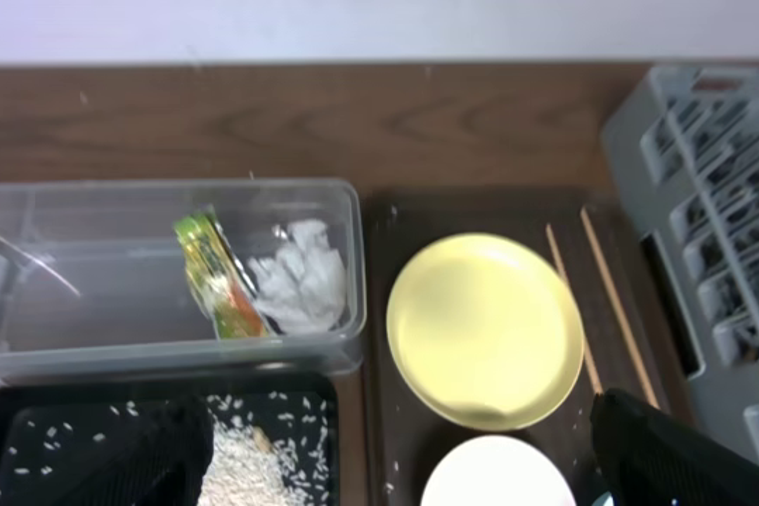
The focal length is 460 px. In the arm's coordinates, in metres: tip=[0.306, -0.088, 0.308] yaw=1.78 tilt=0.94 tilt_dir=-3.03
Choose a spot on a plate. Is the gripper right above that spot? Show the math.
Plate: pixel (484, 323)
Going straight down, the gripper lands at: (343, 467)
Gap right in the image ≈ 0.125 m
Gap up in the image ≈ 0.127 m
Image right, in the arm's axes = (cos(yaw), sin(yaw)) = (cos(1.78), sin(1.78)) = (-0.208, 0.978)
Image up, in the arm's axes = (-sin(yaw), cos(yaw)) = (-0.978, -0.208)
Move = gap right · image right + gap up · image up = 0.125 · (-0.208, 0.978) + 0.127 · (-0.978, -0.208) = (-0.150, 0.096) m
Goal = tip + move = (0.306, -0.088) + (-0.150, 0.096) = (0.156, 0.008) m
Distance to move = √((-0.150)² + 0.096²) = 0.178 m
Lined up (within 0.02 m)? 0.178 ≥ 0.02, so no
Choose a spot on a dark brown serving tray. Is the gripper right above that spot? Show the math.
Dark brown serving tray: pixel (412, 218)
Going straight down, the gripper lands at: (343, 467)
Gap right in the image ≈ 0.057 m
Gap up in the image ≈ 0.237 m
Image right, in the arm's axes = (cos(yaw), sin(yaw)) = (cos(1.78), sin(1.78)) = (-0.208, 0.978)
Image up, in the arm's axes = (-sin(yaw), cos(yaw)) = (-0.978, -0.208)
Move = gap right · image right + gap up · image up = 0.057 · (-0.208, 0.978) + 0.237 · (-0.978, -0.208) = (-0.244, 0.006) m
Goal = tip + move = (0.306, -0.088) + (-0.244, 0.006) = (0.062, -0.082) m
Distance to move = √((-0.244)² + 0.006²) = 0.244 m
Lined up (within 0.02 m)? 0.244 ≥ 0.02, so no
